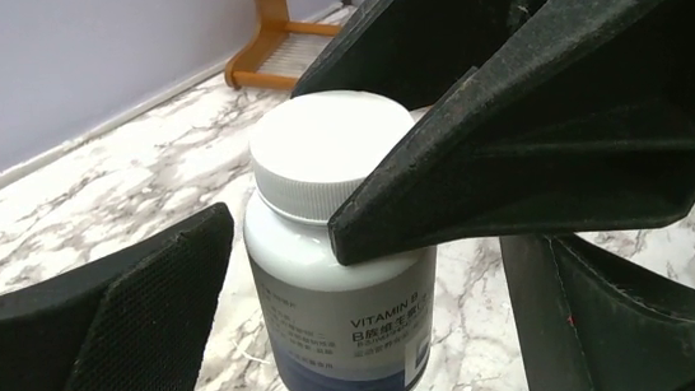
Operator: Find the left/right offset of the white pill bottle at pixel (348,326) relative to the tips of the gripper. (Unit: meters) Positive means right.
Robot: -0.003
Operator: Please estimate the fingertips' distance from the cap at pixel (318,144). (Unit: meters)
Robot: 0.045
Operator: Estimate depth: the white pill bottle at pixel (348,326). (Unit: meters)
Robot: 0.119
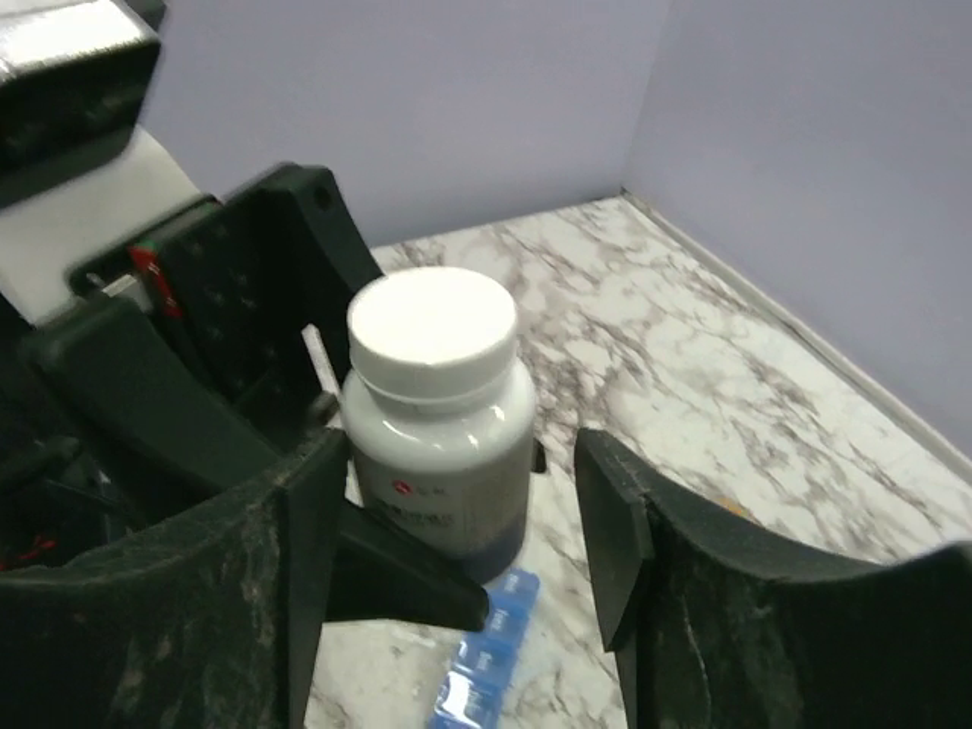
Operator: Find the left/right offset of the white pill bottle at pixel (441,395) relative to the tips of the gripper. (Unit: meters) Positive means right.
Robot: -0.004
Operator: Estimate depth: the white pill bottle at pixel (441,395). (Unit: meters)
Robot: 0.129
